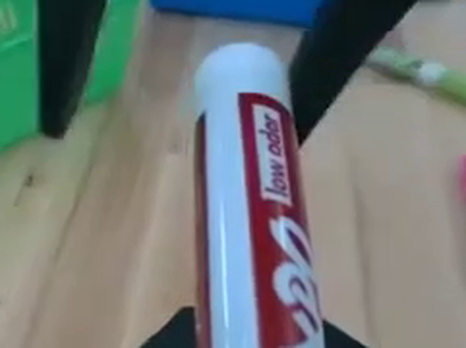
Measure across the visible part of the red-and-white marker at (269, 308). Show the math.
True span ≈ 1.7 cm
Opposite edges: (198, 308), (320, 308)
Span in the image = 320 - 198 = 122 px
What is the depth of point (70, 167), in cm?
29.4
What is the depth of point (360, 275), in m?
0.246
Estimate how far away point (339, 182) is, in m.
0.287
